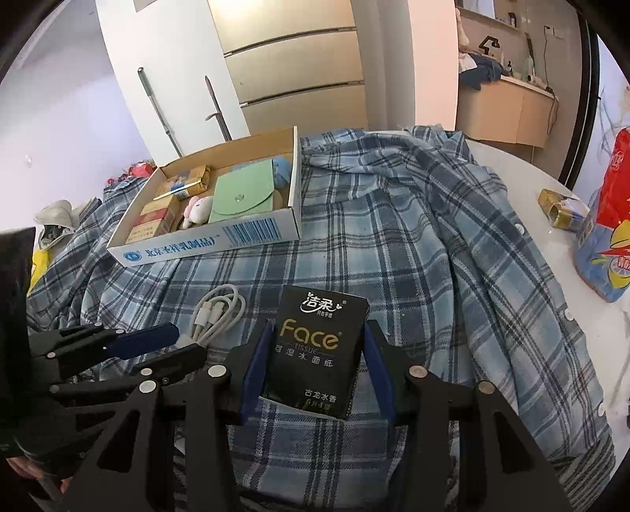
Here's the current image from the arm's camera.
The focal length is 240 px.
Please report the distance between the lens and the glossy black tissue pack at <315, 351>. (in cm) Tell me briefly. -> The distance from the camera to the glossy black tissue pack at <315, 351> is 10.8 cm.
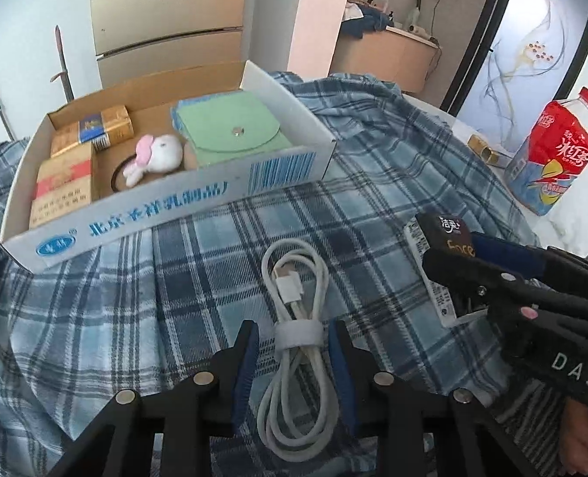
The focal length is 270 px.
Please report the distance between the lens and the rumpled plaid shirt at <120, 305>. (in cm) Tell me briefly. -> The distance from the camera to the rumpled plaid shirt at <120, 305> is 12.1 cm.
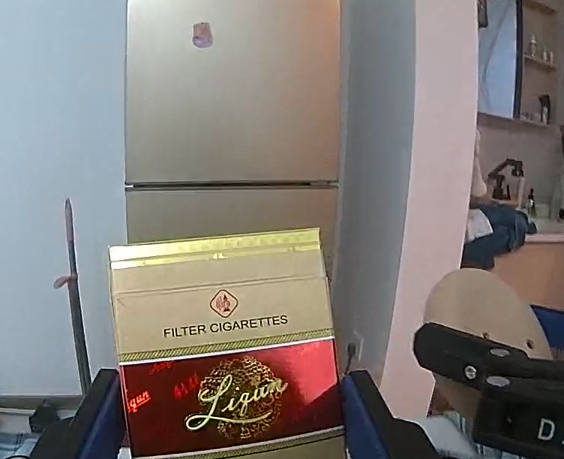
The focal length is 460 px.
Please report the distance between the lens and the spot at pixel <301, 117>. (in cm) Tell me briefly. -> The distance from the camera to the spot at pixel <301, 117> is 108.3 cm.
